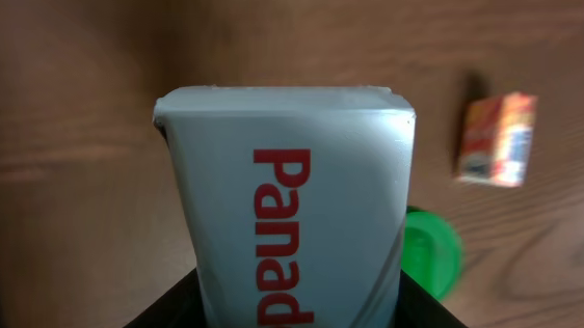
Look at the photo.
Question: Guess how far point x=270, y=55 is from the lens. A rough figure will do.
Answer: About 28 centimetres.

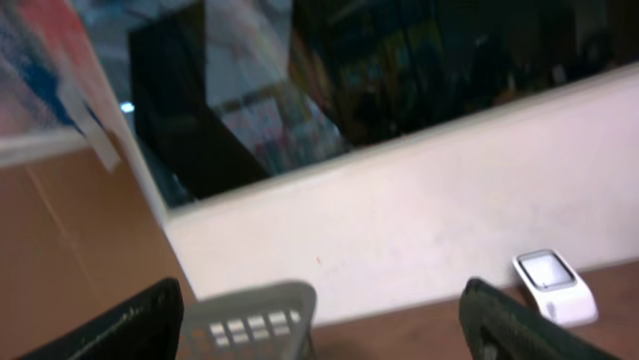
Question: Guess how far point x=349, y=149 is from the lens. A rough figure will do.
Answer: About 72 centimetres.

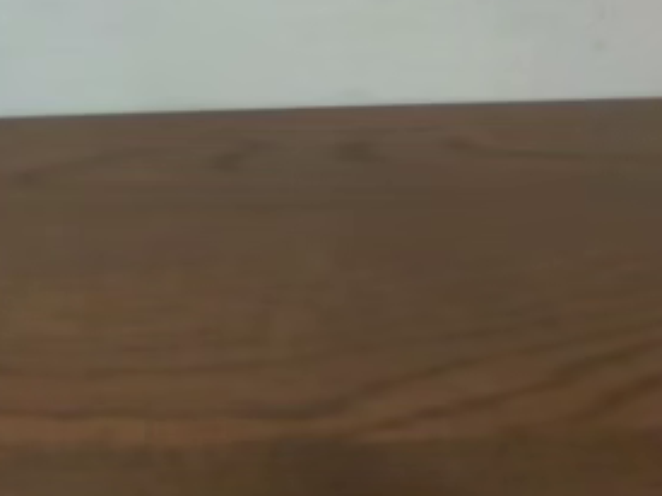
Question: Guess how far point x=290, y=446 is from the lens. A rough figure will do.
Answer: About 32 centimetres.

